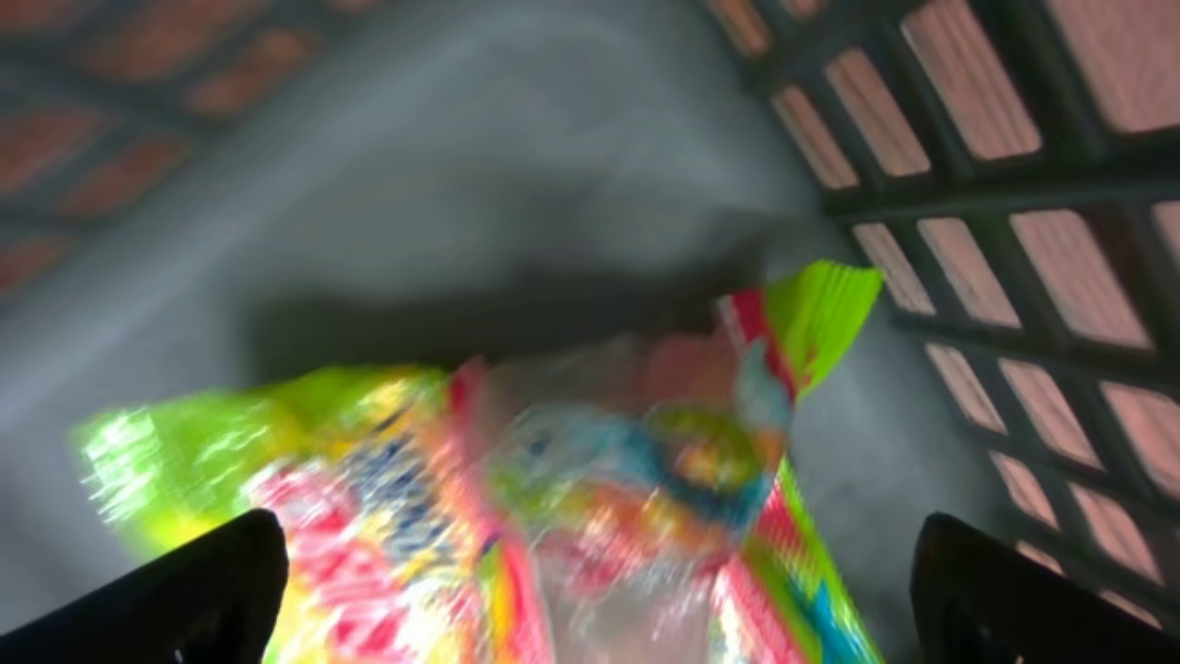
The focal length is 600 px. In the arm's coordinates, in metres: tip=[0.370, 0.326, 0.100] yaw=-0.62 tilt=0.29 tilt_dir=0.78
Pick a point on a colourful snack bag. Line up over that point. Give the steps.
Colourful snack bag: pixel (552, 482)
Where the gripper would land: (578, 450)
Offset right in the image ≈ -0.006 m
Offset up in the image ≈ -0.008 m
Image right, in the arm's axes = (cos(yaw), sin(yaw)) = (cos(-0.62), sin(-0.62)) = (0.814, -0.581)
Image up, in the arm's axes = (-sin(yaw), cos(yaw)) = (0.581, 0.814)
Move = offset right × image right + offset up × image up = -0.006 × (0.814, -0.581) + (-0.008) × (0.581, 0.814) = (-0.010, -0.003) m
Target = tip + move = (0.370, 0.326) + (-0.010, -0.003) = (0.360, 0.323) m
Length of the move = √((-0.010)² + (-0.003)²) = 0.010 m
Lined up before moving (within 0.02 m)? 0.010 < 0.02, so yes
